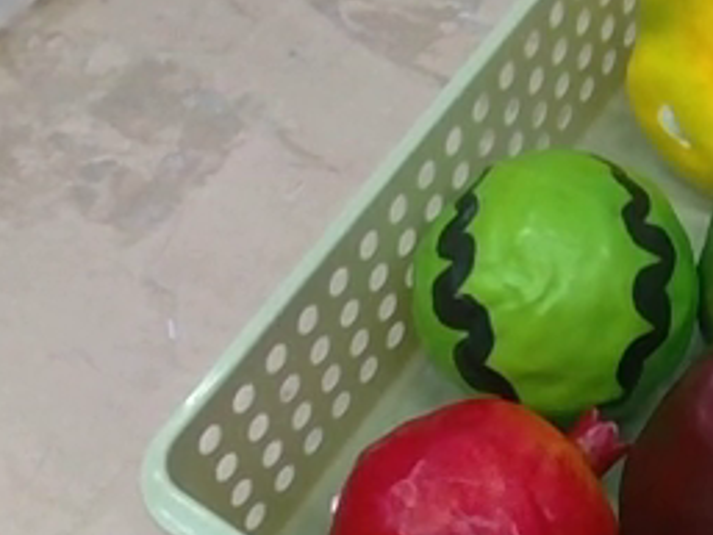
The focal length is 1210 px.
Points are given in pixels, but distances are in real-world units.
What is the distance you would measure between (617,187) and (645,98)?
7.0cm

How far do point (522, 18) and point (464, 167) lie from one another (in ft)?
0.158

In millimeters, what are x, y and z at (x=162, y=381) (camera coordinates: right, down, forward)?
(-69, 40, 420)

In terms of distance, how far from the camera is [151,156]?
484 mm

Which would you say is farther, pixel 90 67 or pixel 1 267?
pixel 90 67

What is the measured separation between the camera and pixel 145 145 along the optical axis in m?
0.487

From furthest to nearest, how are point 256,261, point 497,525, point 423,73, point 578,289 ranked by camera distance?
point 423,73 → point 256,261 → point 578,289 → point 497,525

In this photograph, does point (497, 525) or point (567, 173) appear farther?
point (567, 173)

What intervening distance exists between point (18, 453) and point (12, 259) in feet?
0.289

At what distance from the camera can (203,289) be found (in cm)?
44.0

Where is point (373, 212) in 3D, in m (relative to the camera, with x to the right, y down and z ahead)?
(0.004, -0.015, 0.346)

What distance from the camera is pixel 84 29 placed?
53.5 cm

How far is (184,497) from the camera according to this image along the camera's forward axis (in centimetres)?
29.7

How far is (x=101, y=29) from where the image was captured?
0.533 meters

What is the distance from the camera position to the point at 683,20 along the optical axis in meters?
0.390

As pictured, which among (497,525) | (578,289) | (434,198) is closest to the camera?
(497,525)

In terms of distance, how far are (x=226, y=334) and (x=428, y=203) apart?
98 millimetres

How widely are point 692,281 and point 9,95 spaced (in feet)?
1.017

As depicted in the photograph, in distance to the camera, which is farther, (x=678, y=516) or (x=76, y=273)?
(x=76, y=273)

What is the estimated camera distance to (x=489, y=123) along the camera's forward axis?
383mm

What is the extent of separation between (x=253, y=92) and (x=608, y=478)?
0.223 meters

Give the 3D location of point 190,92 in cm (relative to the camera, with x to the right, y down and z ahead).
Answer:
(-7.0, -7.2, 50.1)

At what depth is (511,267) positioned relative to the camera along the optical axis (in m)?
0.332
